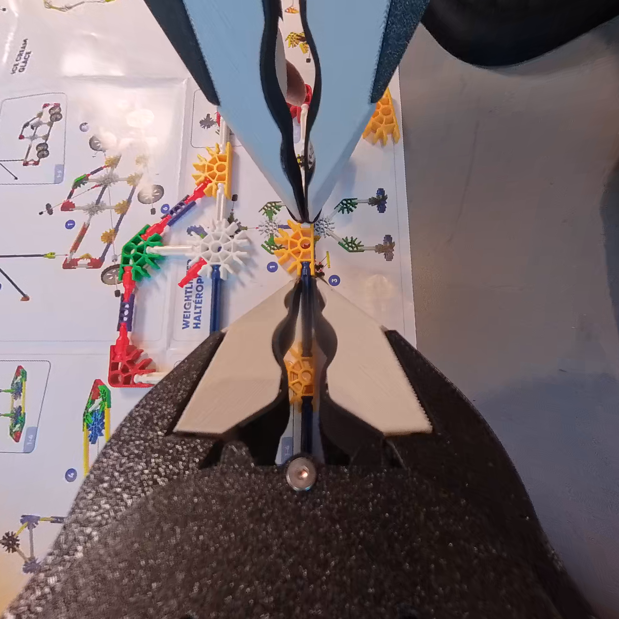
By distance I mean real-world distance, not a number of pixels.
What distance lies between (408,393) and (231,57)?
12.0 centimetres

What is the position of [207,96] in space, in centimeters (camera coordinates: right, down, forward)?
(-3.8, -7.9, 9.6)

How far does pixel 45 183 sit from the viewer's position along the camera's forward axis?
0.582 ft

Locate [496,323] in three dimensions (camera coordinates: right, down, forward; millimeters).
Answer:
(104, 8, 144)

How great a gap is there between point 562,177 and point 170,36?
20.7cm

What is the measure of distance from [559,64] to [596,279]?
140mm

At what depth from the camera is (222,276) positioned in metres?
0.152

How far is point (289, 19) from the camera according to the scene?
0.609 ft

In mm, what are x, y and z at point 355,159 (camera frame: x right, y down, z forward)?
(29, -96, 166)

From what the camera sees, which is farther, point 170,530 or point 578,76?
point 578,76

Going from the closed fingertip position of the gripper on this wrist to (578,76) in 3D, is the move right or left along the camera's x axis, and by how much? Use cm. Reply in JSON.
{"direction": "right", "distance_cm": 16.9}

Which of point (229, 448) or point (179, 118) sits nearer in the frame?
point (229, 448)

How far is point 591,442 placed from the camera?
13.1 centimetres

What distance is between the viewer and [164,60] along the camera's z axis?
0.186 m

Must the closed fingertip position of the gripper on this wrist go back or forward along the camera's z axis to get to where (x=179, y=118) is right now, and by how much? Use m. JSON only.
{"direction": "forward", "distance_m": 0.026}

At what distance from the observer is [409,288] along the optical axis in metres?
0.150

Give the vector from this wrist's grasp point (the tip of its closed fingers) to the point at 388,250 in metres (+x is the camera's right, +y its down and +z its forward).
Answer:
(0.047, -0.021, 0.002)

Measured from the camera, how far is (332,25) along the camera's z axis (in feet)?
0.256

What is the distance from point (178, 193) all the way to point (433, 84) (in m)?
0.181

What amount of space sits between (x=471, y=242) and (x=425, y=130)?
0.260ft

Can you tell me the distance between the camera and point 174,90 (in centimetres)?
18.2

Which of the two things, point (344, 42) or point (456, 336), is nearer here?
point (344, 42)

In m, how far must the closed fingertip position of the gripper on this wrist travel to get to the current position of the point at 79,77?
0.230

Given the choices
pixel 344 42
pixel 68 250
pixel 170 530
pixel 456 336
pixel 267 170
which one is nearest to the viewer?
pixel 170 530

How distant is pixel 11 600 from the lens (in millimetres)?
134

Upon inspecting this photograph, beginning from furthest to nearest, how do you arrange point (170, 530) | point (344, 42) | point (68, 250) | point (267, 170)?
1. point (68, 250)
2. point (267, 170)
3. point (344, 42)
4. point (170, 530)

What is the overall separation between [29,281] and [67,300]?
3.1 centimetres
